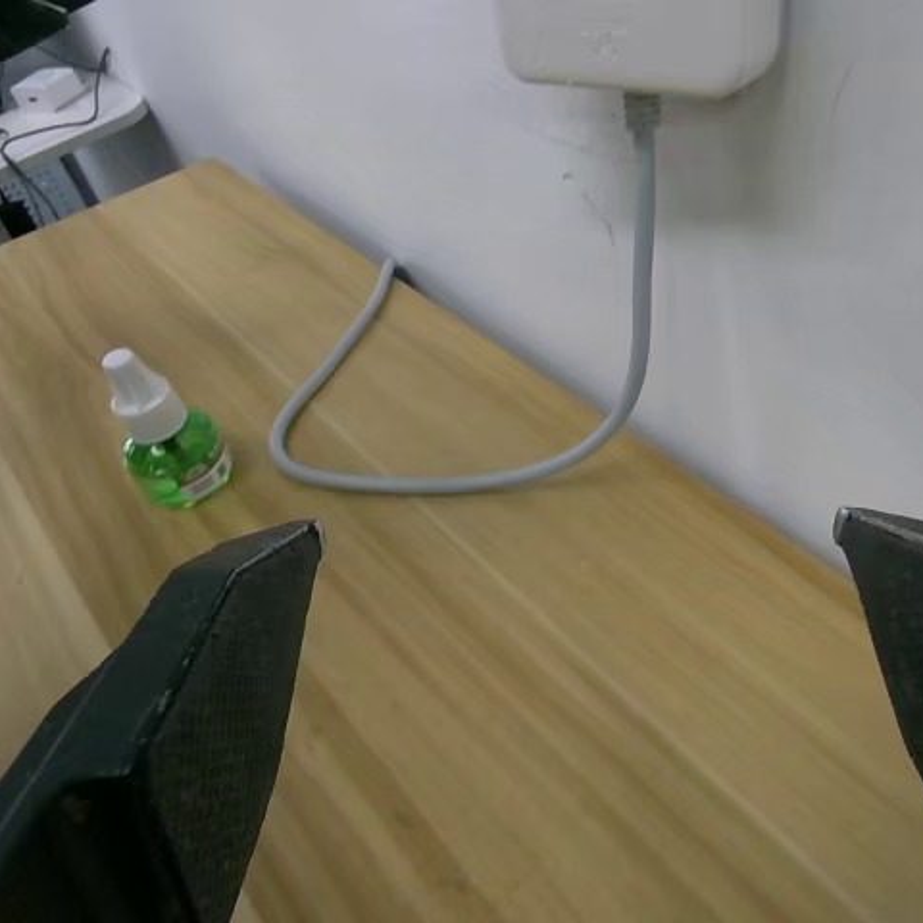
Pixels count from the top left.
Prompt: Of the white cap at (145, 402) and the bottle, which is physically wider? Return JSON.
Response: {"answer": "bottle"}

Prompt: Horizontal centring check: should the white cap at (145, 402) move left or right, with the camera held still? Return JSON.
Response: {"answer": "right"}

Prompt: Tell me the move, in the camera's own directions (left/right, up/down, forward/back), that brings the white cap at (145, 402) to where the bottle at (179, 460) is. [inches] Count right and up and forward as positive. Return JSON.
Response: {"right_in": 0.3, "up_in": -1.0, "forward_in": 0.6}

